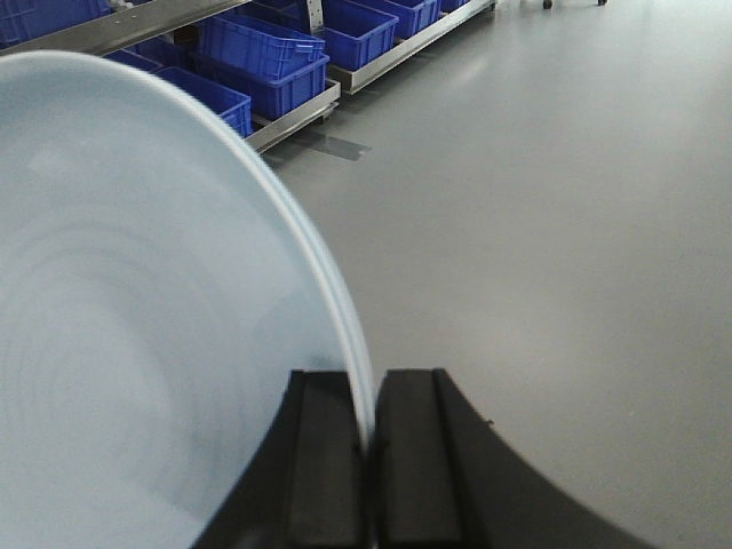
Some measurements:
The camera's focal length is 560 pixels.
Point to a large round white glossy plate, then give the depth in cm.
(137, 321), 14.7 centimeters
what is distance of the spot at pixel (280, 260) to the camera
12.7 centimeters
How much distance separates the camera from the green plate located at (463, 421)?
I don't see a green plate.
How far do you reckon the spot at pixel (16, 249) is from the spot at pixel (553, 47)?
349.5 centimeters
